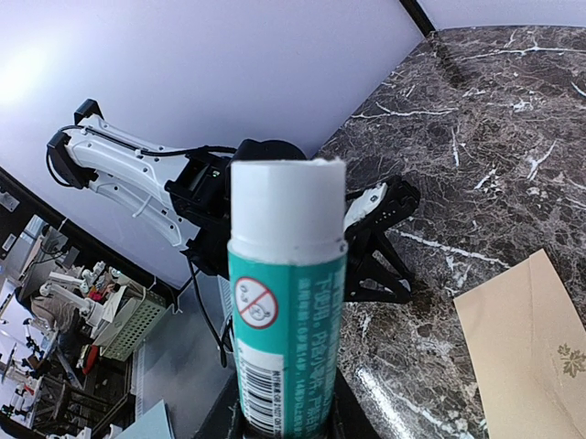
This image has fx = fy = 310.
The small white cap — how wide is it in reality? -> Roughly 0.8 inches.
please estimate depth for the envelope -> Somewhere near 8.3 inches.
Using depth, how far is the small white cap at (287, 201) from the envelope at (524, 328)? -> Estimated: 11.2 inches.
